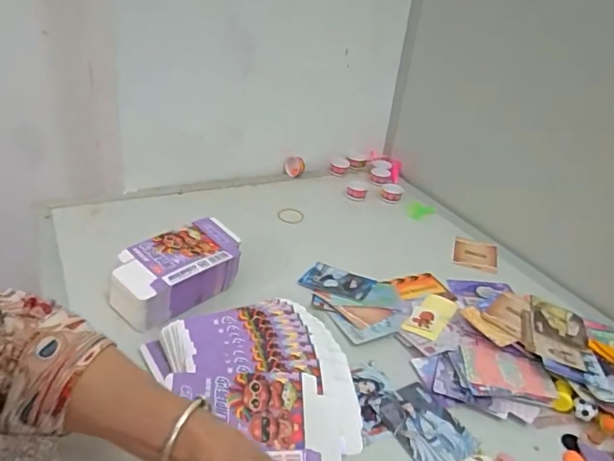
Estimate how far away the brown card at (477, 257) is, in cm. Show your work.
Edge pixels: (453, 250), (497, 260)
Actual size ≈ 6.8 cm
Size in the image = √((497 - 453)² + (260 - 250)²) = 45 px
Focal length ≈ 490 px
Depth = focal length × actual size / size in the image = 490 × 6.8 / 45 = 74.0 cm
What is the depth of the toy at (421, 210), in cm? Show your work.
Edge pixels: (407, 210), (434, 210)
Actual size ≈ 4.6 cm
Size in the image = 434 - 407 = 27 px
Depth = focal length × actual size / size in the image = 490 × 4.6 / 27 = 83.5 cm
